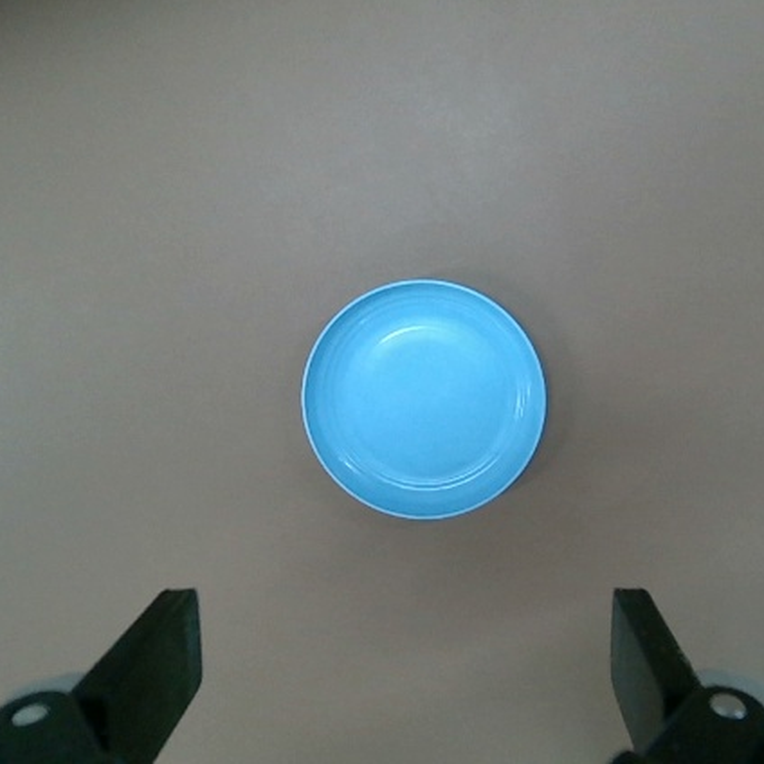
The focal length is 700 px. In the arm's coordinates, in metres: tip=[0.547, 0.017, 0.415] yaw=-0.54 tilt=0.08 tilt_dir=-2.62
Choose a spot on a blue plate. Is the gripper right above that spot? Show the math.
Blue plate: pixel (424, 393)
Spot straight below the gripper: (459, 336)
Gap right in the image ≈ -0.030 m
Gap up in the image ≈ -0.047 m
Image right, in the arm's axes = (cos(yaw), sin(yaw)) = (cos(-0.54), sin(-0.54)) = (0.858, -0.514)
Image up, in the arm's axes = (-sin(yaw), cos(yaw)) = (0.514, 0.858)
Move = gap right × image right + gap up × image up = -0.030 × (0.858, -0.514) + (-0.047) × (0.514, 0.858) = (-0.050, -0.025) m
New position = tip + move = (0.547, 0.017) + (-0.050, -0.025) = (0.497, -0.008) m
Distance to move = √((-0.050)² + (-0.025)²) = 0.056 m
Lined up (within 0.02 m)? 0.056 ≥ 0.02, so no
